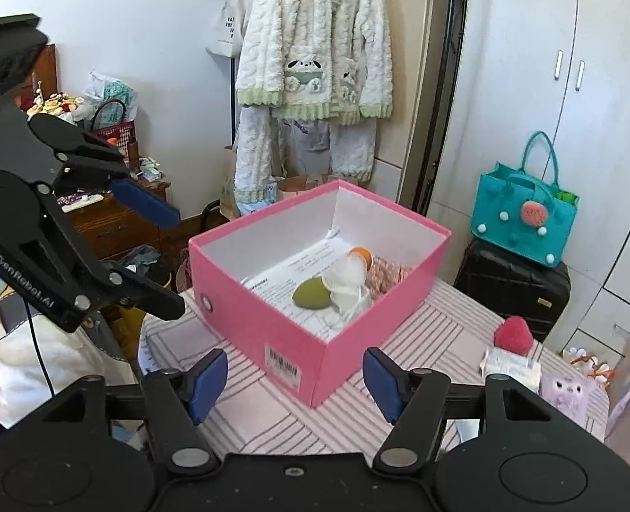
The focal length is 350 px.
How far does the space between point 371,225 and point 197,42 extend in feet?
4.141

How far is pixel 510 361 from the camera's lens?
0.392 m

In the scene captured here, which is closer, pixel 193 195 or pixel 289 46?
pixel 289 46

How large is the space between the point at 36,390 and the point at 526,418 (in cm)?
75.8

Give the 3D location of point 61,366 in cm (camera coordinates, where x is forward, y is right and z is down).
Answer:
(56.0, -52.0, 22.1)

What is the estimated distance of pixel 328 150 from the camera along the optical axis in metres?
1.542

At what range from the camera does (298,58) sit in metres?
0.927

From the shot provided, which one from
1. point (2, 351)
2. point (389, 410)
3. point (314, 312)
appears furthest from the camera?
point (2, 351)

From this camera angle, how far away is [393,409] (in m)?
0.098

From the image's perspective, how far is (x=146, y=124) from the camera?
1297 mm

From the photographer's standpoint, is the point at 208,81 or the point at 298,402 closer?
the point at 298,402

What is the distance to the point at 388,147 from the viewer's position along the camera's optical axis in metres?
1.347

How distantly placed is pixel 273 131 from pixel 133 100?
1.914ft

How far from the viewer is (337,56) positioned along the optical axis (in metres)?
1.004

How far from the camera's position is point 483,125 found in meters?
0.975

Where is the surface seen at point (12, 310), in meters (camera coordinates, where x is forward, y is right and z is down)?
(0.646, -0.773, 0.128)

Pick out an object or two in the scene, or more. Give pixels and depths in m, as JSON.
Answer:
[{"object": "red plush", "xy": [513, 334], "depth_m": 0.426}]

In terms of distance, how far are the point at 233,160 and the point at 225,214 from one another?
274 millimetres
